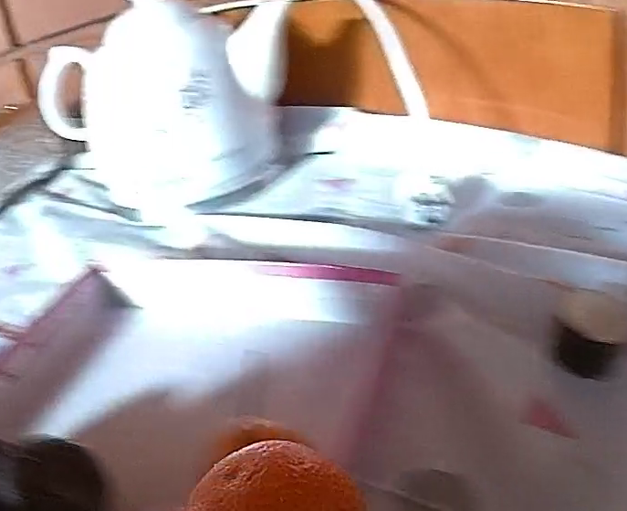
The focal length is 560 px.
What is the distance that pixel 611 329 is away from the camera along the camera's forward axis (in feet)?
0.75

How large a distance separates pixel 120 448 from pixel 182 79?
10.70 inches

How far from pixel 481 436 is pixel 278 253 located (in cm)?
18.1

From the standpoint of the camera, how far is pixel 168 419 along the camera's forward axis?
235mm

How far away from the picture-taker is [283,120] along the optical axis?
0.52 metres

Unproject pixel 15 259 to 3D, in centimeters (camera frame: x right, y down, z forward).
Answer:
(-25.1, -0.8, 43.4)

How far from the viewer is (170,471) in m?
0.21

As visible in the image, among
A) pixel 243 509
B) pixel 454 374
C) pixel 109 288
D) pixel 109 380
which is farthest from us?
pixel 109 288

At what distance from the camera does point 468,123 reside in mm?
463

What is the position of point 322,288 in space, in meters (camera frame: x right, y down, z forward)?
(0.004, 0.016, 0.276)

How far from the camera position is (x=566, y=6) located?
1.224 feet

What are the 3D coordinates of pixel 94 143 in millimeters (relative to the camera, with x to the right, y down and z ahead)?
(-177, -101, 440)

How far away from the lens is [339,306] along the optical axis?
0.905ft

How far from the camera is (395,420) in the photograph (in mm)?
220

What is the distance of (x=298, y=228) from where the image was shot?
1.161 feet

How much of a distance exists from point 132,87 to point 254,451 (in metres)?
0.35

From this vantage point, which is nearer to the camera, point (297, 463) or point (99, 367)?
point (297, 463)

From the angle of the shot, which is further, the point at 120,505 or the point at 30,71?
the point at 30,71

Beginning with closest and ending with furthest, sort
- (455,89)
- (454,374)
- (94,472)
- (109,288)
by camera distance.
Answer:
(94,472) < (454,374) < (109,288) < (455,89)

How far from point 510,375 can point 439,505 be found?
7.9 cm

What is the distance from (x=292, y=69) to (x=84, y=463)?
430 millimetres

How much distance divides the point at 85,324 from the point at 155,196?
0.486 ft

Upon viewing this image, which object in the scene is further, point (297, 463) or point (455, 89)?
point (455, 89)
